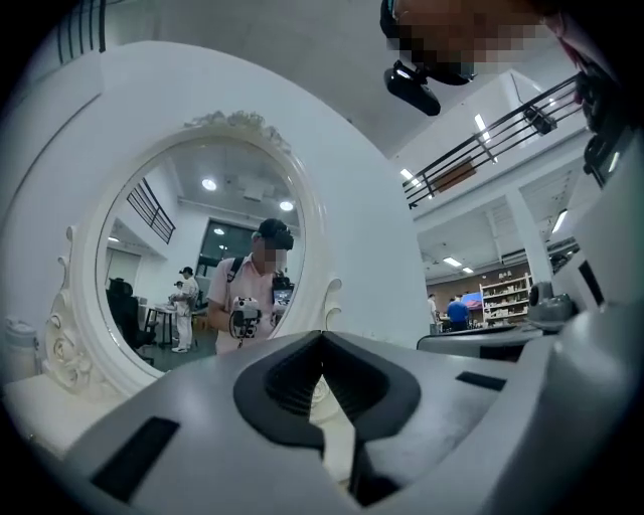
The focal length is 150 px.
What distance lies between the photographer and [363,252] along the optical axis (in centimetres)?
44.6

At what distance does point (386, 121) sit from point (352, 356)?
16.529 ft

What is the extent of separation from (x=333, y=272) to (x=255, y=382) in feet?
0.953

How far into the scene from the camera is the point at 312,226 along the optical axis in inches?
13.78

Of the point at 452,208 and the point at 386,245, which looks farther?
the point at 452,208

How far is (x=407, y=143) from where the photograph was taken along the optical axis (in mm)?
3258

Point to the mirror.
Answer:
(200,261)

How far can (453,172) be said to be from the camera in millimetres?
1991

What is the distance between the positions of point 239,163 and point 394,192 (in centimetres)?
77.9

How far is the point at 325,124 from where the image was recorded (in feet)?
1.938

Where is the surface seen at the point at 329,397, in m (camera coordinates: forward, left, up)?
(0.241, -0.018, -0.287)

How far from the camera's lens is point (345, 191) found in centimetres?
48.5

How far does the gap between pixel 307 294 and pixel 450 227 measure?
3192 mm

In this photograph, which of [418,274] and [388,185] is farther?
[388,185]

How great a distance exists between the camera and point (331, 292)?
12.48 inches

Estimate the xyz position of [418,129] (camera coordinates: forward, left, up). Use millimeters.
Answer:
(2819, -2512, 3305)

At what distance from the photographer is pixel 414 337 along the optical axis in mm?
494

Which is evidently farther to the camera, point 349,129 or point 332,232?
point 349,129
